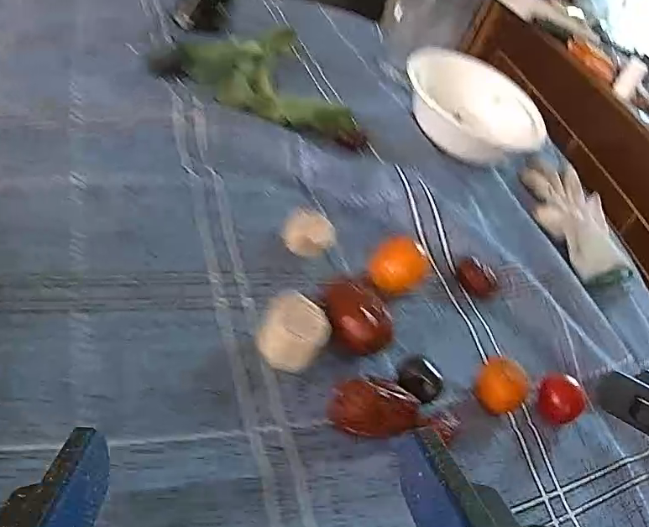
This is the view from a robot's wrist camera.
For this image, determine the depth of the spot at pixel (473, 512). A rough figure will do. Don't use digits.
eight centimetres
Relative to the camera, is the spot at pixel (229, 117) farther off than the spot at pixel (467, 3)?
no
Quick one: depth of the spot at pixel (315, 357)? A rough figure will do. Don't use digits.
twenty-six centimetres
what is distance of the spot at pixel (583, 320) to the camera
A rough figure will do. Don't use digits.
thirty-six centimetres
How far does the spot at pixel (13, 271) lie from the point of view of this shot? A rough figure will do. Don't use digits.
twenty-two centimetres
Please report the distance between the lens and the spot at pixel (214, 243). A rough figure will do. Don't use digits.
twenty-eight centimetres
